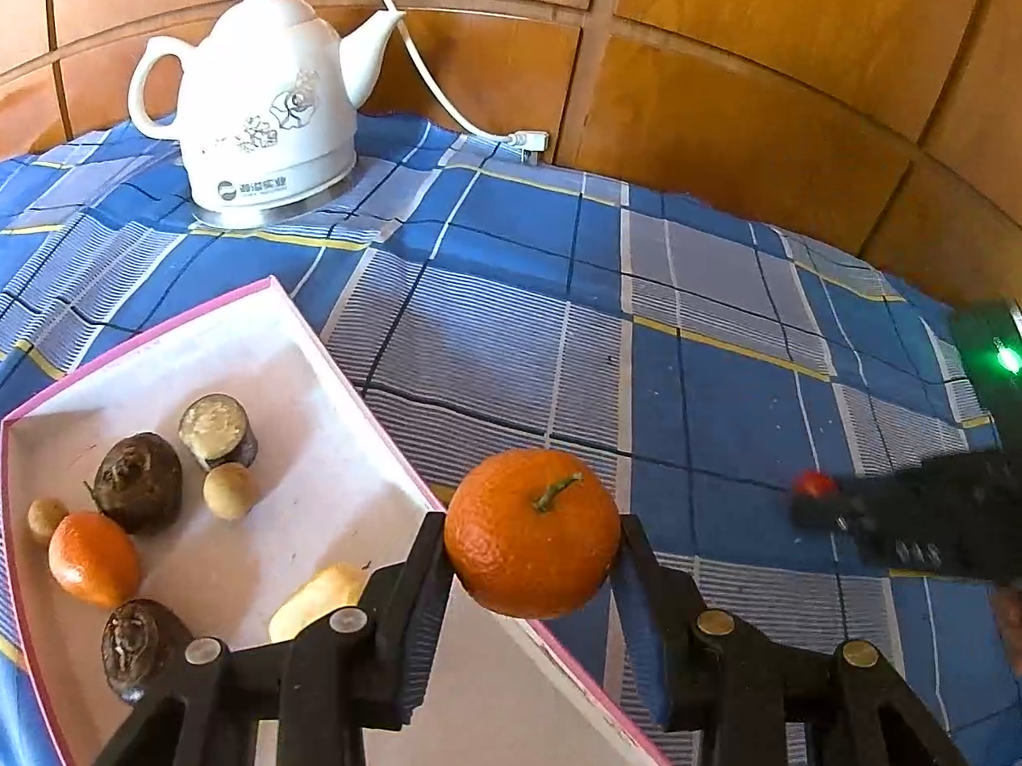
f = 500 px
Question: Is the tangerine narrow enough for a parallel gripper with a 49 mm stroke?
Answer: Yes.

Question: Ignoring horizontal offset, is the white electric kettle down or up from the pink-edged white tray at (x=339, y=459) in the frame?
Answer: Up.

Question: So in this shot, is the tangerine right or left of the pink-edged white tray at (x=339, y=459)?
Answer: Right.

Question: Which way does the white electric kettle need to move, left or right, to be horizontally centred in the photo?
Answer: Right.

